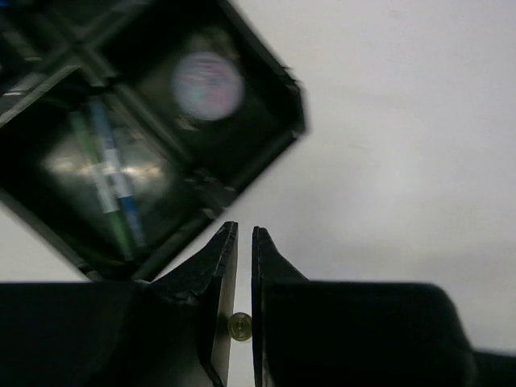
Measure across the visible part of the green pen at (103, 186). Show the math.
Actual span ≈ 15.4 cm
Edges: (75, 111), (130, 259)
Span in the image = sqrt((130 - 75)^2 + (259 - 111)^2) = 158 px
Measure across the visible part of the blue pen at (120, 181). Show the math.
Actual span ≈ 15.4 cm
Edges: (93, 97), (141, 246)
Span in the image = sqrt((141 - 93)^2 + (246 - 97)^2) = 157 px
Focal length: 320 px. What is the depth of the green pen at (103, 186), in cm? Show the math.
Distance from the camera = focal length * actual span / span in the image = 320 * 15.4 / 158 = 31.2 cm
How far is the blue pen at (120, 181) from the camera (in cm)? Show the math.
Distance from the camera = focal length * actual span / span in the image = 320 * 15.4 / 157 = 31.4 cm
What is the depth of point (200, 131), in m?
0.335
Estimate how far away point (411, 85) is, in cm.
39.8
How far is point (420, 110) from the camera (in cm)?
40.3
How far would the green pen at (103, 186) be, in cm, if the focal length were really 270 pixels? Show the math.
Distance from the camera = focal length * actual span / span in the image = 270 * 15.4 / 158 = 26.3 cm
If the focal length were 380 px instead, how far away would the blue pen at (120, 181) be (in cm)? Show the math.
Distance from the camera = focal length * actual span / span in the image = 380 * 15.4 / 157 = 37.3 cm
